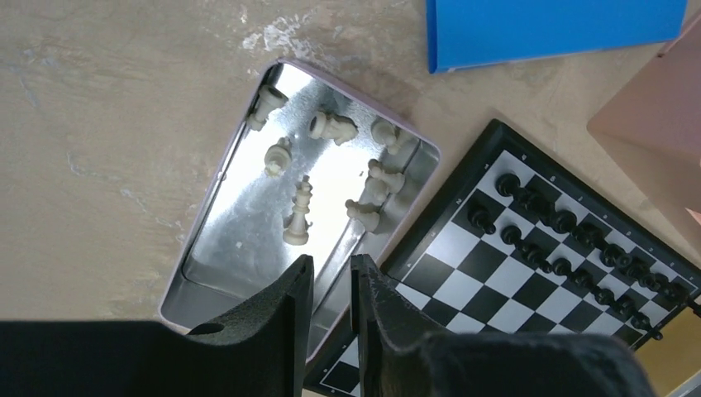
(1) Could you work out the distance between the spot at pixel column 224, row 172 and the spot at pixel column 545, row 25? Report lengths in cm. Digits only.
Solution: 22.9
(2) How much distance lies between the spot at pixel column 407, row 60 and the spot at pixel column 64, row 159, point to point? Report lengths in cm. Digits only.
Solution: 23.9
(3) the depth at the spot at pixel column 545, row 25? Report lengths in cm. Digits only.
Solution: 21.7
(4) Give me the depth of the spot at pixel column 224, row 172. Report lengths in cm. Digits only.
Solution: 24.8
